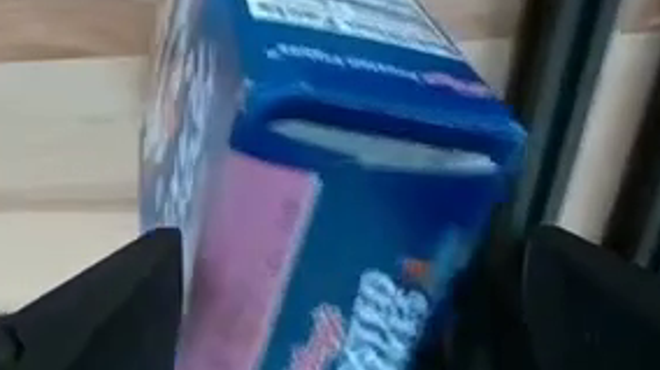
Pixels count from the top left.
depth of point (630,8)
Tell me briefly. Answer: Point (630,8) sits about 24.1 centimetres away.
Which one is more distant from the lens: point (117,52) or point (593,331)? Tell me briefly. Answer: The farther one is point (117,52).
What's the camera depth reading for point (651,191)? Tell me briefly. Answer: The camera is 26.9 centimetres from point (651,191).
How distant is point (321,175) from point (593,331)? Tell me briefly. Answer: Straight line: 3.9 centimetres.
Next, the distance between point (651,191) and point (572,354). Tell me briefly. Answer: Estimated: 19.5 centimetres.
